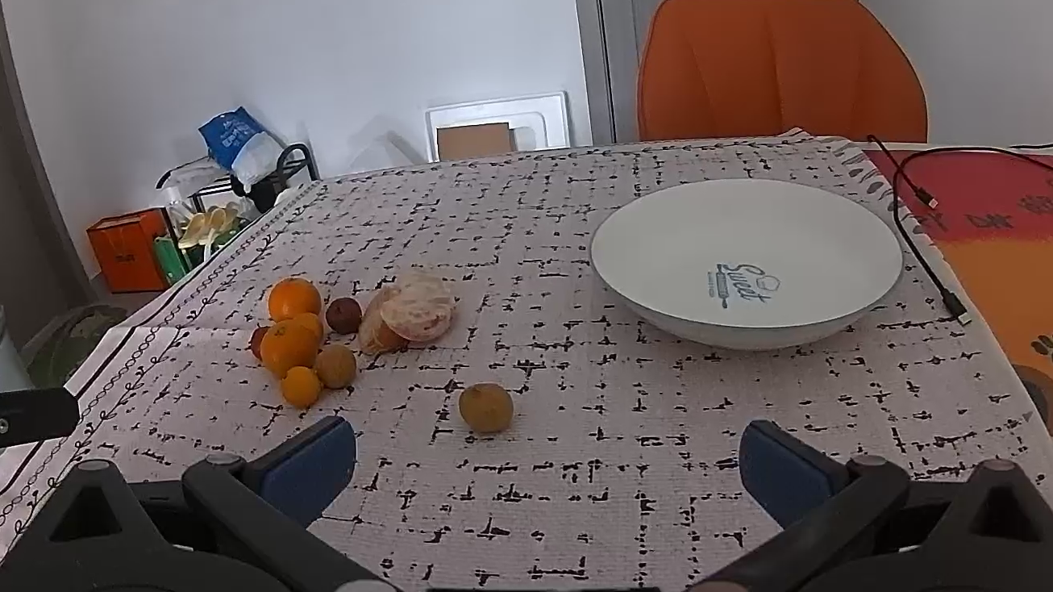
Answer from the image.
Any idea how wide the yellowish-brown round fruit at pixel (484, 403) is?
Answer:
1 in
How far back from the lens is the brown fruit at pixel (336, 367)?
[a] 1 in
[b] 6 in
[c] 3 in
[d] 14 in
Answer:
[d] 14 in
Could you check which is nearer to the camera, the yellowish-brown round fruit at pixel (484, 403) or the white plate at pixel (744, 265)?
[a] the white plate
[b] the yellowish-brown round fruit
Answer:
[b] the yellowish-brown round fruit
